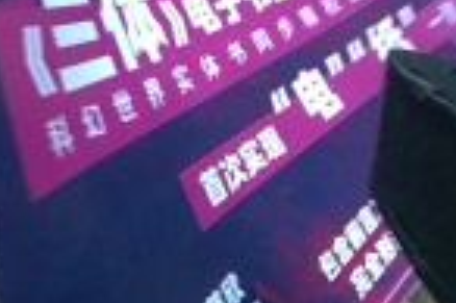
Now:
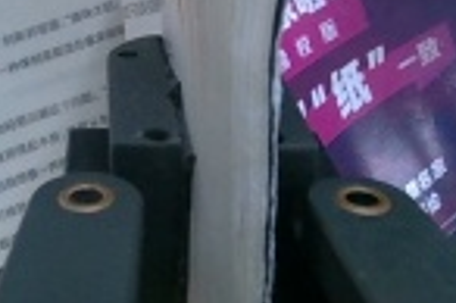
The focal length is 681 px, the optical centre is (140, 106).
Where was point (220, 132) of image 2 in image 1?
moved
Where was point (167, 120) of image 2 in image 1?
on the gripper
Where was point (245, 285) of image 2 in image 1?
moved
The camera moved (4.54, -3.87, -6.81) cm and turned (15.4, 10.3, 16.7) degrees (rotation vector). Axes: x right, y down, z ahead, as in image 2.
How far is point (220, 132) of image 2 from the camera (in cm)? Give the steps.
Same point in image 1: it moved, so can't triangulate
Depth: about 8.2 cm
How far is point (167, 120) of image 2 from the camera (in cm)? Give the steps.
Same point in image 1: it moves with the camera, so can't triangulate
Depth: about 8.9 cm
